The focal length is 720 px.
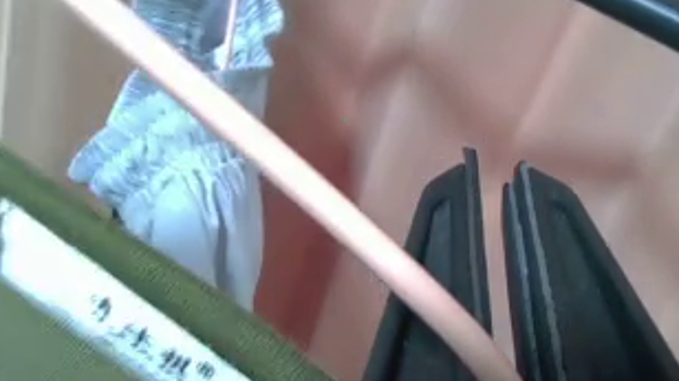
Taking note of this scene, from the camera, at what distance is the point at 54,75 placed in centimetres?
83.8

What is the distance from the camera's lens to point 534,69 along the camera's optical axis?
568 mm

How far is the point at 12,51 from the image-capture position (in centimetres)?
82.2

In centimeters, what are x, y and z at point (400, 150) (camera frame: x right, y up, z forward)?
(5.7, 3.7, 66.0)

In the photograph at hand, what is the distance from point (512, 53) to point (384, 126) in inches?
5.50

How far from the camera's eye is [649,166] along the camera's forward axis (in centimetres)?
56.5

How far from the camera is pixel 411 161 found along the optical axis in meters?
0.66

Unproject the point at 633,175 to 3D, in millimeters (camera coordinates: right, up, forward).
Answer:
(248, 14, 575)

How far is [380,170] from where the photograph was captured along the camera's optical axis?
689 millimetres

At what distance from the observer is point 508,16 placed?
0.56 metres

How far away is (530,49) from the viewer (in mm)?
562

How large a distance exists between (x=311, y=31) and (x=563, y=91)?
228 millimetres

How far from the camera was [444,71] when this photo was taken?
1.984 feet

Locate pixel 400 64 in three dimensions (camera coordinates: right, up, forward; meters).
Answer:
(0.054, 0.108, 0.620)
